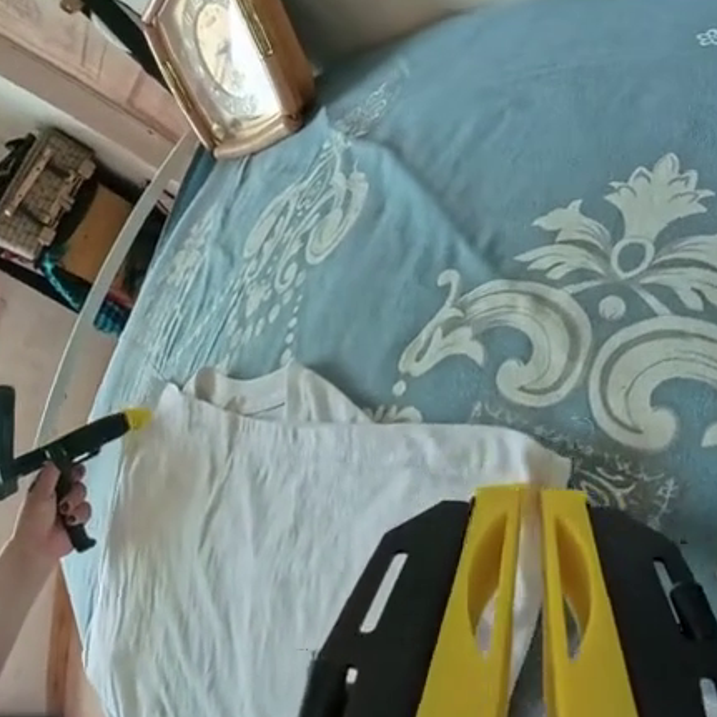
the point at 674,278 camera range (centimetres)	25.0
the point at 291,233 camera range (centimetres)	70.5
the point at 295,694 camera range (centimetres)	31.9
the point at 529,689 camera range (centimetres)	19.9
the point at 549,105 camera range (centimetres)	42.0
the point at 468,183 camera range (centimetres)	44.4
